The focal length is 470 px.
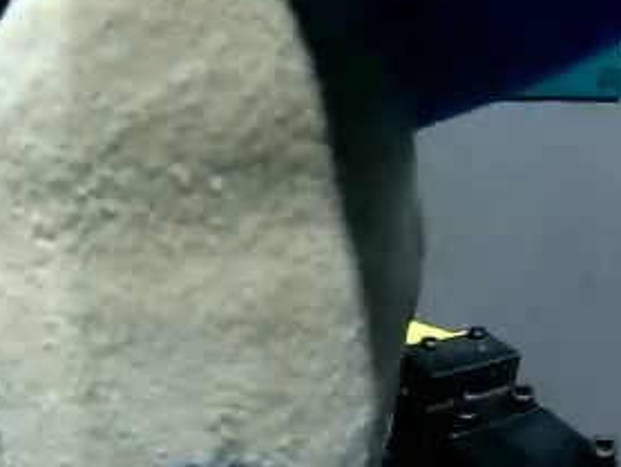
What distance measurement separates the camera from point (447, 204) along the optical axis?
260 millimetres

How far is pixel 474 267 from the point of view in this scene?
0.211 metres

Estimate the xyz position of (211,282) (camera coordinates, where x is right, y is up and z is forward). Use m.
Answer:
(-0.010, -0.005, 0.049)

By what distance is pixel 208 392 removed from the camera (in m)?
0.051

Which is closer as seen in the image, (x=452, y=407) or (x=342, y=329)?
(x=342, y=329)

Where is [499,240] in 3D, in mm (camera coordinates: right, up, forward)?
(98, -7, 232)

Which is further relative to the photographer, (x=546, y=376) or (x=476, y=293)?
(x=476, y=293)

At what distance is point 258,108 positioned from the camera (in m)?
0.045

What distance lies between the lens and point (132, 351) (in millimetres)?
49

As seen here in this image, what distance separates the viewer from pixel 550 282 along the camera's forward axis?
0.203 meters

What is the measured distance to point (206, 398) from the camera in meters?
0.052

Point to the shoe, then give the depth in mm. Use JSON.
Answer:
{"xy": [148, 186], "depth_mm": 45}

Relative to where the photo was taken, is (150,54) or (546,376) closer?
(150,54)

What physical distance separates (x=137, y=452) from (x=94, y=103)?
0.041 m

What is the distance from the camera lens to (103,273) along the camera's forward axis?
0.046 m

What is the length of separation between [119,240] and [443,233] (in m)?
0.208
